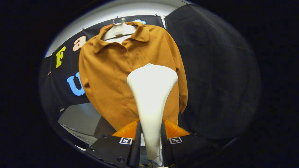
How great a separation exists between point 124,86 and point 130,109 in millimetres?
110

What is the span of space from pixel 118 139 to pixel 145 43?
0.302 meters

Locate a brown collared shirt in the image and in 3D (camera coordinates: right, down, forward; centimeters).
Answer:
(111,77), at (-14.1, -4.1, 24.8)

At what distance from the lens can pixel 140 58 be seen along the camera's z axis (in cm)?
24.7

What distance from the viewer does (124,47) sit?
0.213 metres

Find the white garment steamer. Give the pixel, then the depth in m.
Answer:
(151,93), 0.124 m

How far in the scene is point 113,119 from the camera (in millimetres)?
280

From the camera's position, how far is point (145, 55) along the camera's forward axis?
0.246 metres

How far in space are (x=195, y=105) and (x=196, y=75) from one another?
370 millimetres

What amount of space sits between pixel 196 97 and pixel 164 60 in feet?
2.186

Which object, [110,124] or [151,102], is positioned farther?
[110,124]

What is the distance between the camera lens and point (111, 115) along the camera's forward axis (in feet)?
0.904

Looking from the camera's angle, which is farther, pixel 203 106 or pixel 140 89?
pixel 203 106

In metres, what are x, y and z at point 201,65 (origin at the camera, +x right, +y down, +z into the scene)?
(0.462, -0.228, 0.566)

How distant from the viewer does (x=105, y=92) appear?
25.5cm

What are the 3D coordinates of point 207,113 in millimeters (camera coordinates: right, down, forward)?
(584, 311, 584)

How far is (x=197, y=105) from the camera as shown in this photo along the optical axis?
704 millimetres

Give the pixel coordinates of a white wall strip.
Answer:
[98, 16]

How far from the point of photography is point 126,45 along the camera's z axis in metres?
0.220

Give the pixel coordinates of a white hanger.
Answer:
[120, 29]

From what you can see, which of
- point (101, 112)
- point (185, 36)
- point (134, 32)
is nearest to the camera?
point (134, 32)
